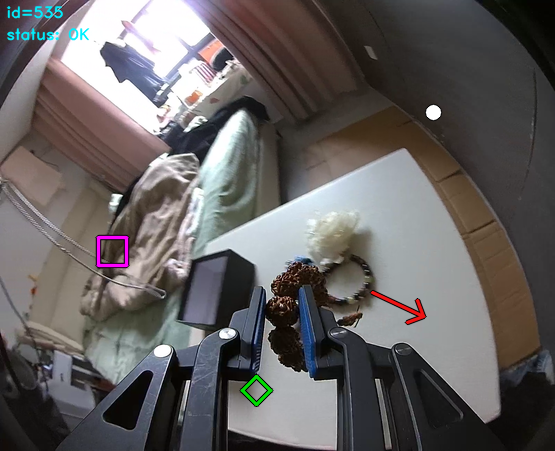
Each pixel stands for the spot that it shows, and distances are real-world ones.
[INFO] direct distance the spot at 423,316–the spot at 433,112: 34.6 in
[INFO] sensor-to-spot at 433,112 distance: 23.3 in
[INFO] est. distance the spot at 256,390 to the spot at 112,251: 37.9 in
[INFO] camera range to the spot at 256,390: 8.7 in
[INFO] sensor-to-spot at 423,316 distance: 6.3 in
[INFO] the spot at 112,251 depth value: 31.0 in
